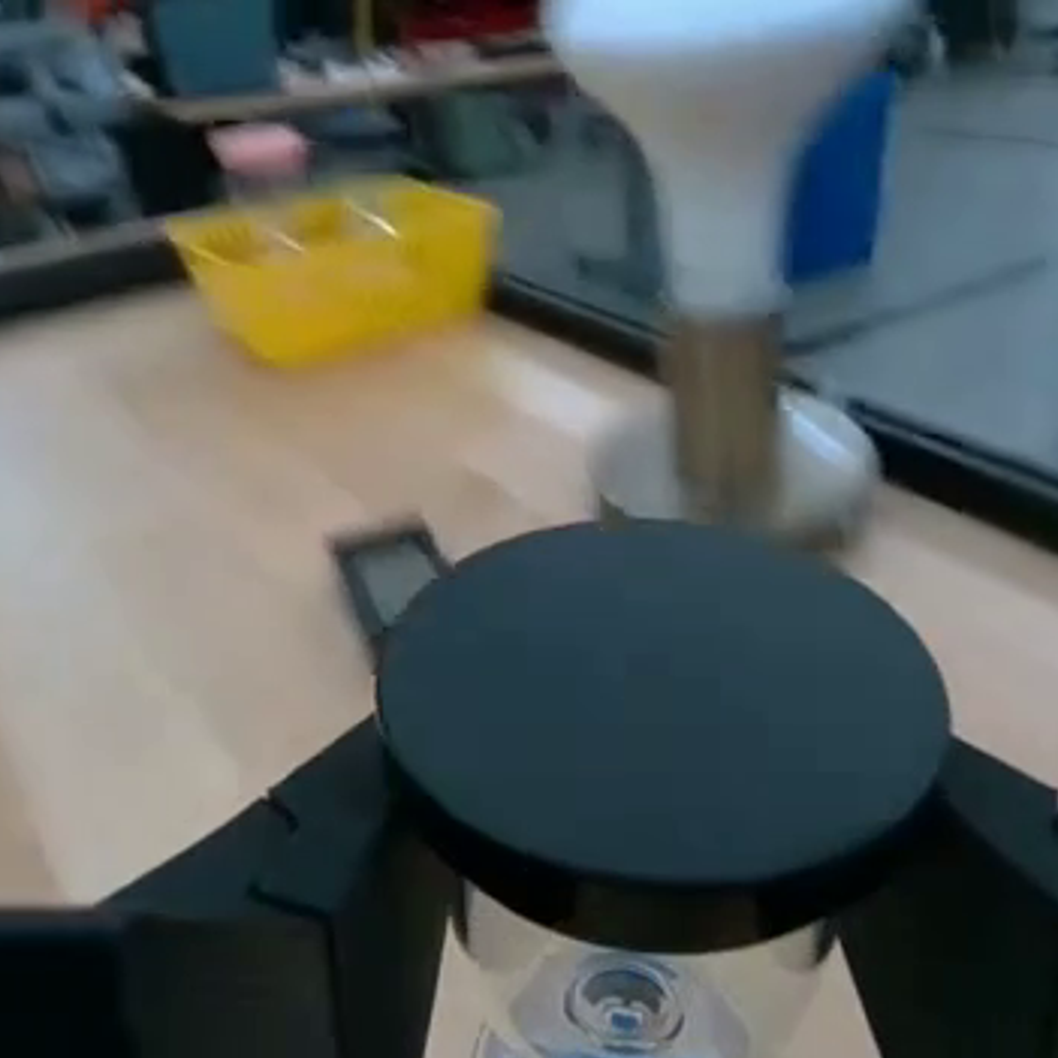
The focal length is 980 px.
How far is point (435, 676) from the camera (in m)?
0.080
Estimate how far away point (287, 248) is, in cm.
53.4
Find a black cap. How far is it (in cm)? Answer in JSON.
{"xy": [664, 706], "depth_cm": 7.6}
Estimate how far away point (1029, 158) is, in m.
4.250
